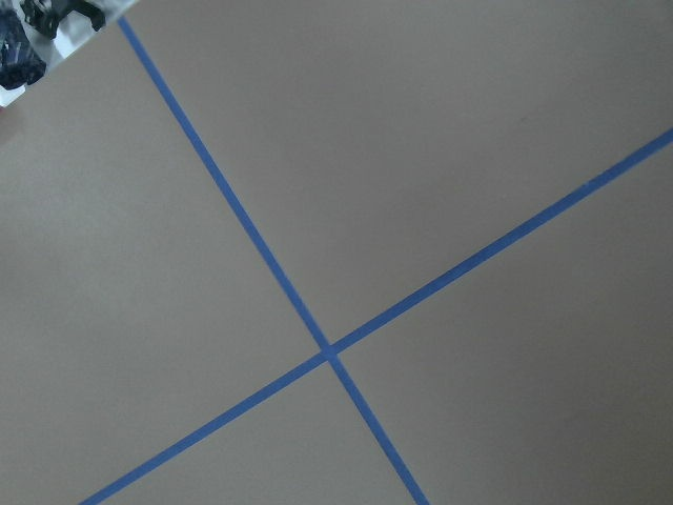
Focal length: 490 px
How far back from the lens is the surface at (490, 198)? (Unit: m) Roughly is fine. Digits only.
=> 0.43
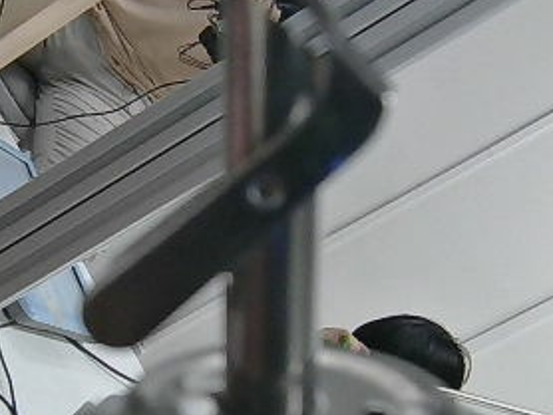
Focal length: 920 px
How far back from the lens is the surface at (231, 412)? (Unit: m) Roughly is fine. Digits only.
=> 0.15
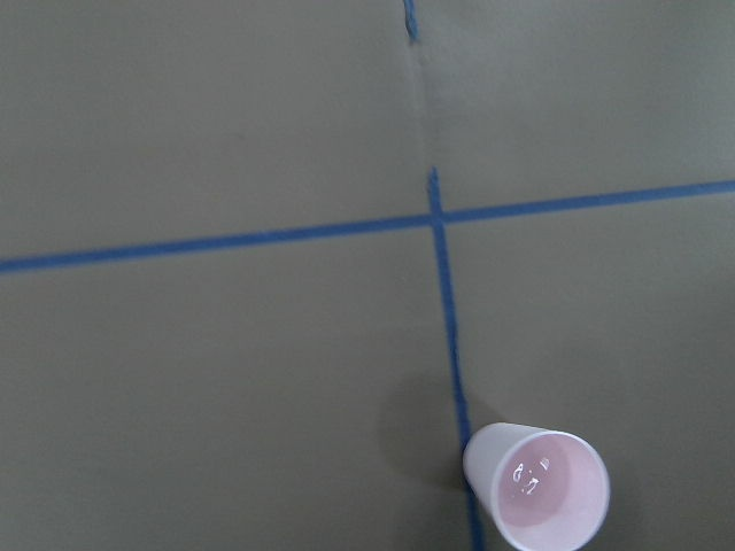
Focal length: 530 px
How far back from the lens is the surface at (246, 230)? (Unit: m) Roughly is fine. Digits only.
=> 0.40
